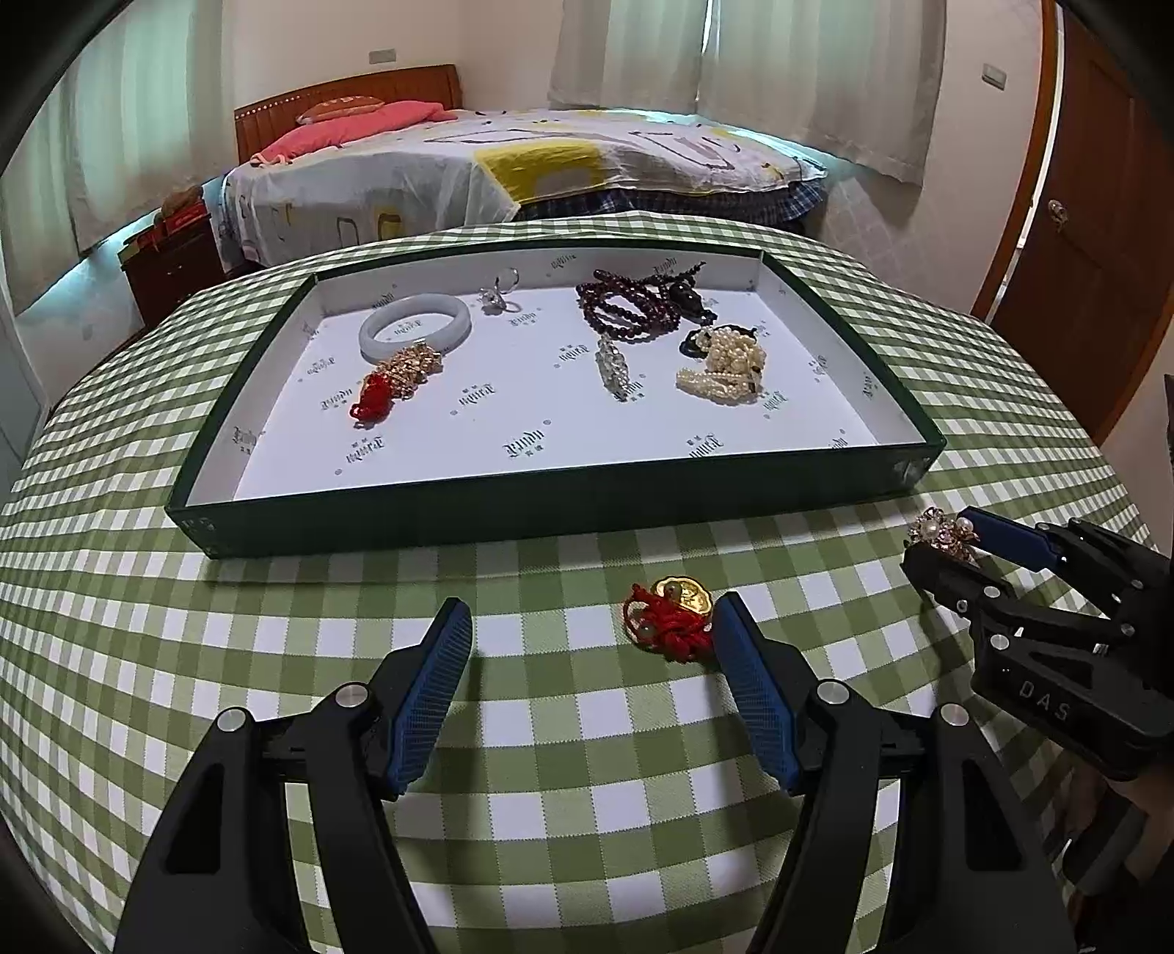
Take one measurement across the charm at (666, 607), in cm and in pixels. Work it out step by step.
Real size ≈ 2.7 cm
Opposite edges: (666, 577), (668, 660)
Size in the image = √((668 − 666)² + (660 − 577)²) = 83 px
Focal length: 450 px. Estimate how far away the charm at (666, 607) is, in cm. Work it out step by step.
Depth = focal length × real size ÷ size in the image = 450 × 2.7 ÷ 83 = 14.6 cm
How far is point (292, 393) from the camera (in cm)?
20.7
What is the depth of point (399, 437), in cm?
18.7
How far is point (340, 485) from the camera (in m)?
0.168
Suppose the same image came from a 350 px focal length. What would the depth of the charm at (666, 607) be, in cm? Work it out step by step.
Depth = focal length × real size ÷ size in the image = 350 × 2.7 ÷ 83 = 11.4 cm
